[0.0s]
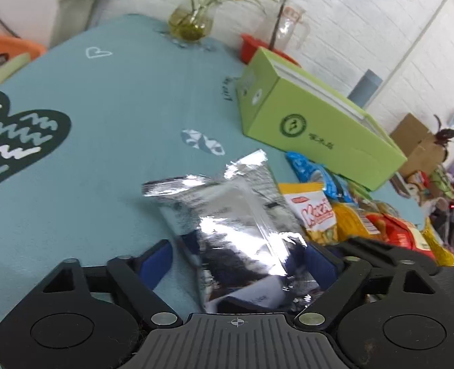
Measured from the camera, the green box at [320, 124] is 30.9 cm away.
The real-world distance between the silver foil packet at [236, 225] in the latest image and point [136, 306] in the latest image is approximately 8.1 cm.
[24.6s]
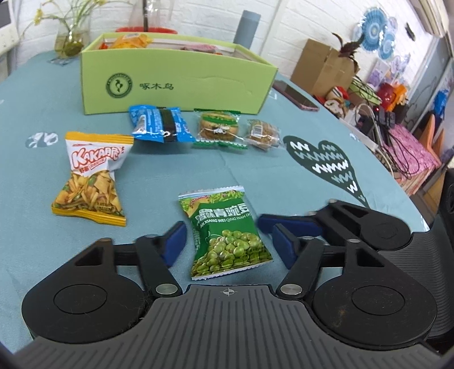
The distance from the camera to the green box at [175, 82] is 25.7 cm.
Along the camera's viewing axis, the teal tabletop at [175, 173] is 20.9 cm out.
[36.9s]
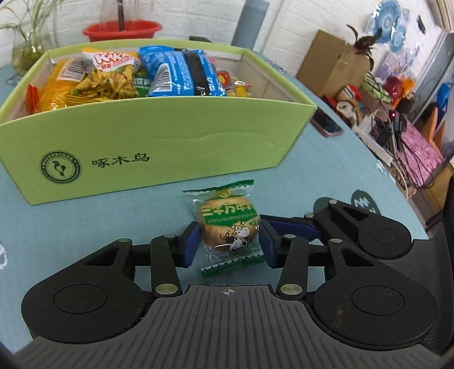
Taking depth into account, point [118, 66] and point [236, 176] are 15.9 cm apart.
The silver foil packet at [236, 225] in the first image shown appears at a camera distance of 13.9 cm.
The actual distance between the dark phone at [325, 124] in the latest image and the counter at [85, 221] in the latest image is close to 40.5 cm.
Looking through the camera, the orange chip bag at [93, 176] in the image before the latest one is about 13.9 cm away.
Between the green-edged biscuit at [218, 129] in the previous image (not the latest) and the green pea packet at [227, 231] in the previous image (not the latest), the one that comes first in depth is the green pea packet.
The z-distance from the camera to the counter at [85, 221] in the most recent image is 14.3 cm.
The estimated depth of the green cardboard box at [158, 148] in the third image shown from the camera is 15.4 cm.
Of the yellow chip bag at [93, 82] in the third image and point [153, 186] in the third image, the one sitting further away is point [153, 186] in the third image.
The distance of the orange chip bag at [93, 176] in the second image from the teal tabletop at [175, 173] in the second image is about 8.7 cm.
